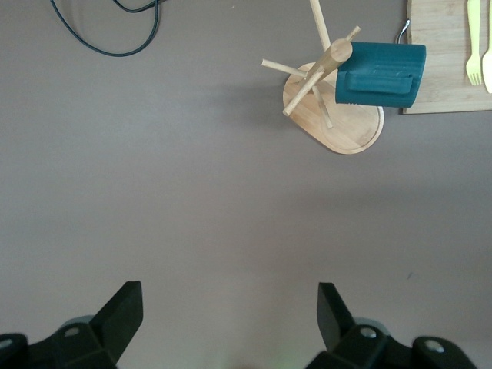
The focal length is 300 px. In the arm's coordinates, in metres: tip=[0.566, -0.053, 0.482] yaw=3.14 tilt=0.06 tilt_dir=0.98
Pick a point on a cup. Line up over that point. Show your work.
Cup: pixel (381, 74)
Going straight down, the gripper lands at: (251, 185)
Gap right in the picture ≈ 0.167 m
Gap up in the picture ≈ 0.166 m
Picture right, in the arm's axes = (cos(yaw), sin(yaw)) = (cos(3.14), sin(3.14)) = (-1.000, 0.002)
Picture up, in the arm's axes = (-sin(yaw), cos(yaw)) = (-0.002, -1.000)
Move = gap right × picture right + gap up × picture up = 0.167 × (-1.000, 0.002) + 0.166 × (-0.002, -1.000) = (-0.167, -0.166) m
New position = tip + move = (0.566, -0.053) + (-0.167, -0.166) = (0.399, -0.219) m
Length of the move = √((-0.167)² + (-0.166)²) = 0.235 m
Already lined up (within 0.02 m)? 0.235 ≥ 0.02, so no
